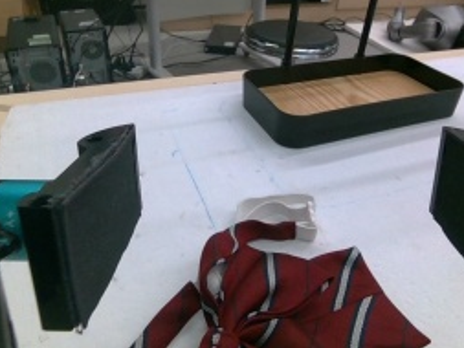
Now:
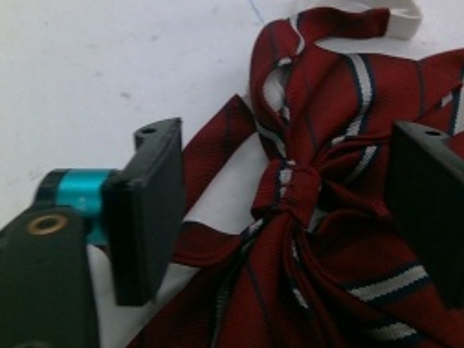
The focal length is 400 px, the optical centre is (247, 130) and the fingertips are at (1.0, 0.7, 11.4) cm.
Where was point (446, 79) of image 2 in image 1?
[323, 273]
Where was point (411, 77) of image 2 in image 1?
[302, 272]
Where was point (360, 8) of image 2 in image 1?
[277, 219]
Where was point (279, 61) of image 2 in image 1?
[217, 260]
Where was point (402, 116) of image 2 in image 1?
[295, 298]
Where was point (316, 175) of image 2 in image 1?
[236, 338]
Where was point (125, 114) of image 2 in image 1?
[112, 293]
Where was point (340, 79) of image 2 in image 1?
[258, 271]
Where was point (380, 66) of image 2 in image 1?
[283, 263]
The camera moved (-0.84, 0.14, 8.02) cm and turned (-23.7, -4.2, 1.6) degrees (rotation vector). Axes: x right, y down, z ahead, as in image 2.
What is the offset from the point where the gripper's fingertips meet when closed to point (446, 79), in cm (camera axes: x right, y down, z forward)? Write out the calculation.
In image 1: (323, 273)
Lens distortion: small
Corrected for the turn = (323, 273) rotated by (23.7, 4.2, -1.6) degrees = (351, 100)
Parallax in x = 351 - 446 = -95 px
Pixels from centre = 351 - 247 = 104 px
Depth = (focal length · move right - pixels from centre · move ahead) / parallax = (400 · (-0.84) - 104 · 8.02) / (-95) = (-336 - 834.08) / (-95) = -1170.08 / (-95) = 12.3 cm
Right of the camera = (x - centre x) · depth / focal length = (446 - 247) · 12.3 / 400 = 6.1 cm
Down from the camera = (y - centre y) · depth / focal length = (79 - 130) · 12.3 / 400 = -1.6 cm
From the fingertips = (right, down, depth) - fingertips = (6.1, -1.6, 12.3) - (1.0, 0.7, 11.4) = (5.1, -2.3, 0.9) cm
Would the fingertips close on that exact spot? no
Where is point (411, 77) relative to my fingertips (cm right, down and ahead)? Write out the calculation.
In image 1: (302, 272)
Lens distortion: small
Corrected for the turn = (302, 272) rotated by (23.7, 4.2, -1.6) degrees = (330, 100)
Parallax in x = 330 - 411 = -81 px
Pixels from centre = 330 - 247 = 83 px
Depth = (focal length · move right - pixels from centre · move ahead) / parallax = (400 · (-0.84) - 83 · 8.02) / (-81) = (-336 - 665.66) / (-81) = -1001.66 / (-81) = 12.4 cm
Right of the camera = (x - centre x) · depth / focal length = (411 - 247) · 12.4 / 400 = 5.1 cm
Down from the camera = (y - centre y) · depth / focal length = (77 - 130) · 12.4 / 400 = -1.6 cm
From the fingertips = (right, down, depth) - fingertips = (5.1, -1.6, 12.4) - (1.0, 0.7, 11.4) = (4.1, -2.3, 1.0) cm
Would the fingertips close on that exact spot? no
